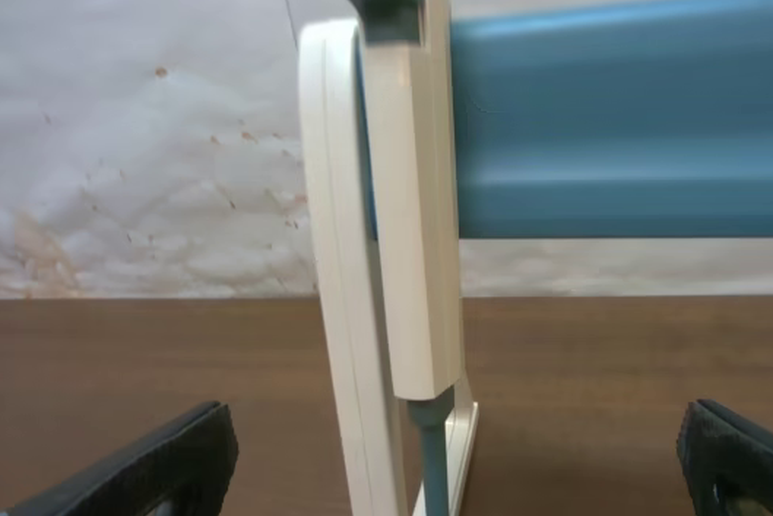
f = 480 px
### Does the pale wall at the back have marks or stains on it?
Yes, the wall has brownish marks and stains.

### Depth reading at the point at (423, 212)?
Approximately 13.3 centimetres

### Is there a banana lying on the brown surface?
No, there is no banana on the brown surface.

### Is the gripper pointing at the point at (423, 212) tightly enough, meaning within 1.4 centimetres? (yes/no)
No

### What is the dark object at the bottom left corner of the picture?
It is a dark finger of the gripper.

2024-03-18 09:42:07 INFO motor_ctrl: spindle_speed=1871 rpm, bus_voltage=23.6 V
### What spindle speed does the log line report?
1871 rpm

